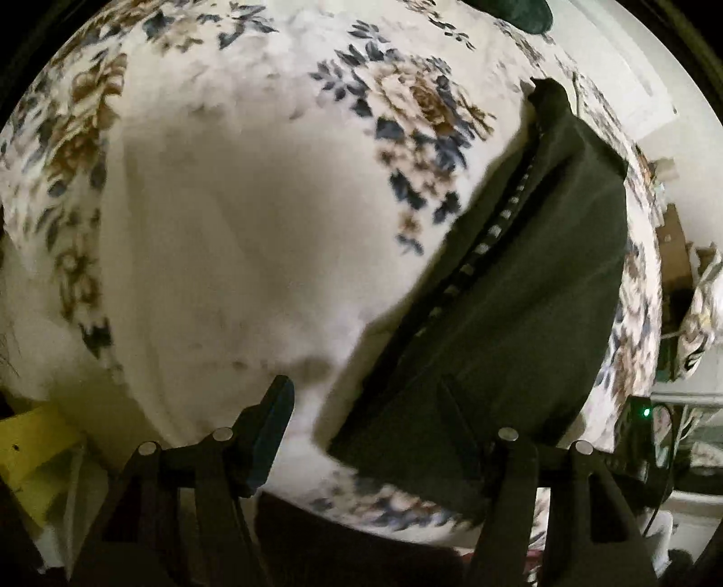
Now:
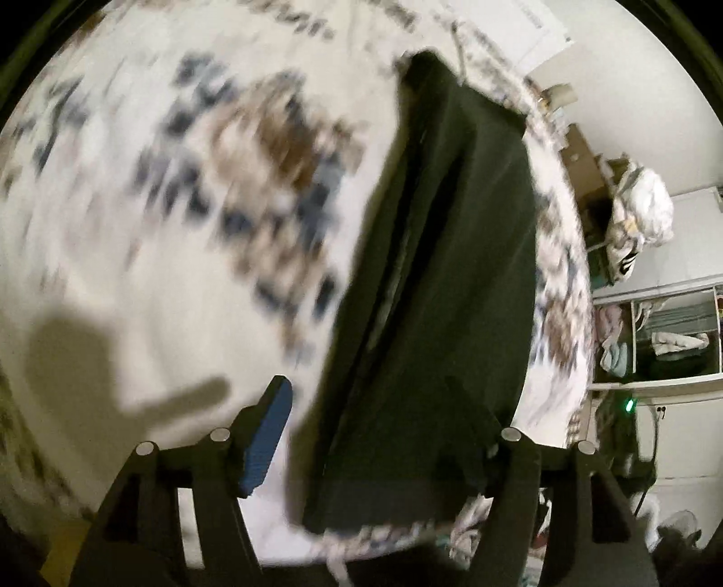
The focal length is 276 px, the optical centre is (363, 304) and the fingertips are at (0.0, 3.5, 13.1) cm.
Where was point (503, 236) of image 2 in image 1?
[596, 247]
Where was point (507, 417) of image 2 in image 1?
[558, 426]
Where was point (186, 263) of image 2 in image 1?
[343, 135]
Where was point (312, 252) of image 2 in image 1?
[443, 172]
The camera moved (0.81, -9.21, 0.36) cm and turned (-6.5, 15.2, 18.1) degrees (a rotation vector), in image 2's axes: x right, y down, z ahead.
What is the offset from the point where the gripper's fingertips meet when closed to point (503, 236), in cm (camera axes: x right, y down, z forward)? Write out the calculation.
Match in image 1: (596, 247)
Lens distortion: too large to triangulate
Depth ~ 27.0 cm
Right of the camera ~ 15.4 cm
Down from the camera ~ -7.5 cm
From the fingertips = (right, down, depth) - fingertips = (15.4, -7.5, 27.0) - (0.0, 3.5, 13.1) = (15.4, -11.0, 13.9) cm
Between the fingers? no
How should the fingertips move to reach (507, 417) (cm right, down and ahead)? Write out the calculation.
Match in image 1: (558, 426)
Lens distortion: too large to triangulate
Depth ~ 25.3 cm
Right of the camera ~ 15.7 cm
Down from the camera ~ 12.4 cm
From the fingertips = (right, down, depth) - fingertips = (15.7, 12.4, 25.3) - (0.0, 3.5, 13.1) = (15.7, 8.9, 12.2) cm
Between the fingers? no
